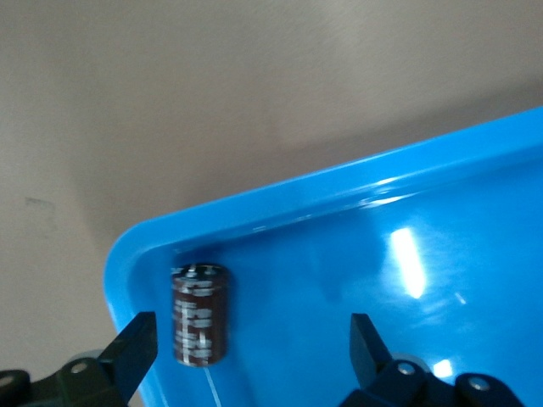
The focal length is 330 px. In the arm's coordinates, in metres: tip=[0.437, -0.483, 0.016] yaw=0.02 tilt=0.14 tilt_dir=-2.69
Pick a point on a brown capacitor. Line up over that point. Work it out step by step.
Brown capacitor: at (199, 315)
Where the gripper would land: (260, 312)
Offset right in the picture ≈ -0.024 m
Offset up in the picture ≈ 0.011 m
Picture right, in the arm's axes = (cos(yaw), sin(yaw)) = (cos(0.02), sin(0.02)) = (1.000, 0.020)
Picture up, in the arm's axes = (-sin(yaw), cos(yaw)) = (-0.020, 1.000)
Move = offset right × picture right + offset up × picture up = -0.024 × (1.000, 0.020) + 0.011 × (-0.020, 1.000) = (-0.024, 0.011) m
Goal = tip + move = (0.437, -0.483) + (-0.024, 0.011) = (0.413, -0.472) m
Length of the move = √((-0.024)² + 0.011²) = 0.026 m
Already lined up (within 0.02 m)? 0.026 ≥ 0.02, so no
